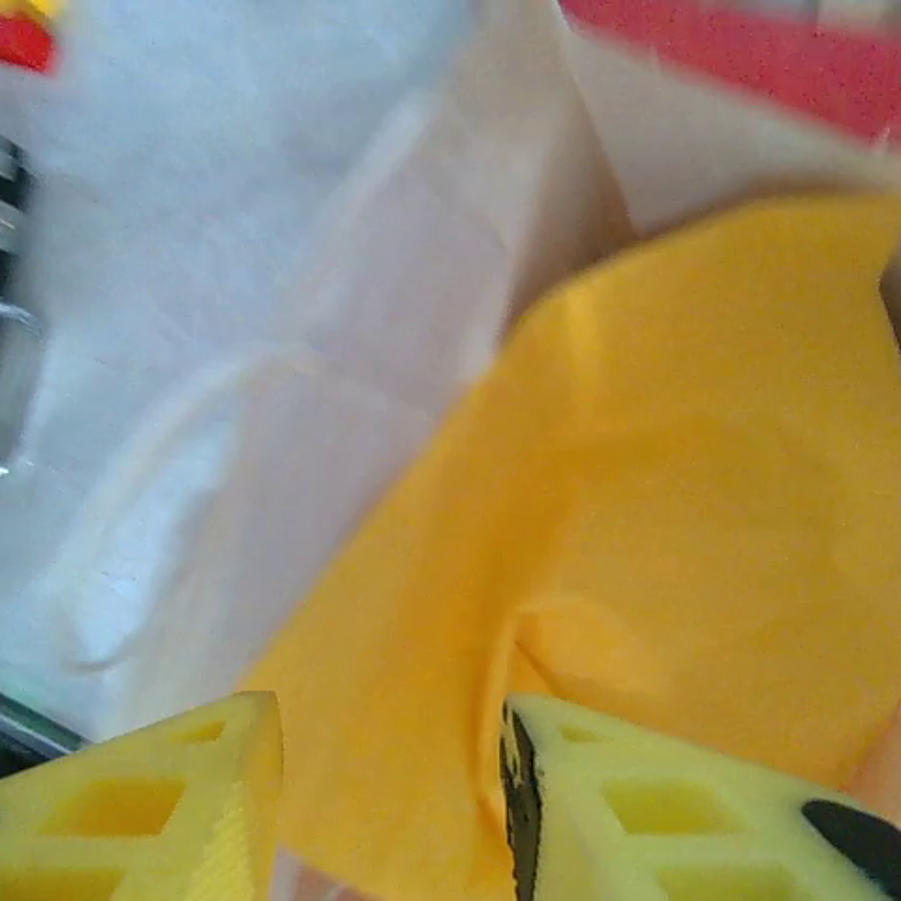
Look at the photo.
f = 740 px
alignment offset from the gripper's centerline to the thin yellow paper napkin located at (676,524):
Right: 7 centimetres and down: 3 centimetres.
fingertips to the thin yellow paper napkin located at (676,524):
12 centimetres.
